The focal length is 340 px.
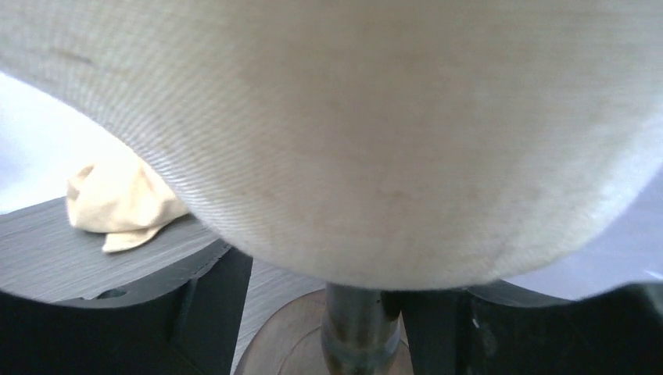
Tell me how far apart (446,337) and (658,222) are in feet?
0.354

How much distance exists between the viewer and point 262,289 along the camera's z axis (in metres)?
0.283

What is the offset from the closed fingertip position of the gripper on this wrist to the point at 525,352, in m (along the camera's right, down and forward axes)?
(0.036, 0.009, -0.094)

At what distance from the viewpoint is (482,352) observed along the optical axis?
0.065 m

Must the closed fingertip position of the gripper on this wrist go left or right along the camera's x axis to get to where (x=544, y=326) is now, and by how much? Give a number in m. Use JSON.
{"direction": "right", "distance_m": 0.034}

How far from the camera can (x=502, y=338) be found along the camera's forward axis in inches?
2.25

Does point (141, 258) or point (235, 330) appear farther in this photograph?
point (141, 258)

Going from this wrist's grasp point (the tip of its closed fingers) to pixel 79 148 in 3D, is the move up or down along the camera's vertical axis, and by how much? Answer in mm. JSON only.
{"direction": "up", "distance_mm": 68}

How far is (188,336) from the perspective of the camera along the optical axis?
0.264 feet

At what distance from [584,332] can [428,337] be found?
2.39 inches

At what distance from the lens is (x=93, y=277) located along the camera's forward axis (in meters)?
0.293

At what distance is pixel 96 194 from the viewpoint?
1.005 feet

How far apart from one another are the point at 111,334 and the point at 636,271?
0.611 feet

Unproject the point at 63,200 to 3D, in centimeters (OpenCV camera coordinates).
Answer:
(-29.3, 1.0, 37.2)

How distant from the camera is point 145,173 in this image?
0.311 meters

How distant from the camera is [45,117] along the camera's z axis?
0.354 metres

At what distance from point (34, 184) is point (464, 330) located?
0.473 metres

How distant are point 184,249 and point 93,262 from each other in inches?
3.18

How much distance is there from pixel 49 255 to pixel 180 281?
32.2 centimetres

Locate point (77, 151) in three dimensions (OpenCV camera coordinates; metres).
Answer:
(-0.288, -0.046, 0.385)

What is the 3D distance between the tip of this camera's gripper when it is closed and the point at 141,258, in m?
0.233

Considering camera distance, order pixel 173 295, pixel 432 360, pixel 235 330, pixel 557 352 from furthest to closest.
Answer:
pixel 235 330 > pixel 432 360 > pixel 173 295 > pixel 557 352

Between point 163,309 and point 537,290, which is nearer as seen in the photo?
point 163,309

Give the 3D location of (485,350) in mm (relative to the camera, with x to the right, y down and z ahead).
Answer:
(30, 30, 63)

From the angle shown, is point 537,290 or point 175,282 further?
point 537,290

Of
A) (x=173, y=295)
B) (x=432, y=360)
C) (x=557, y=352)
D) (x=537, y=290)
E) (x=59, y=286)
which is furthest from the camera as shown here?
(x=59, y=286)

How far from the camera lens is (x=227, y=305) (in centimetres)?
11.0
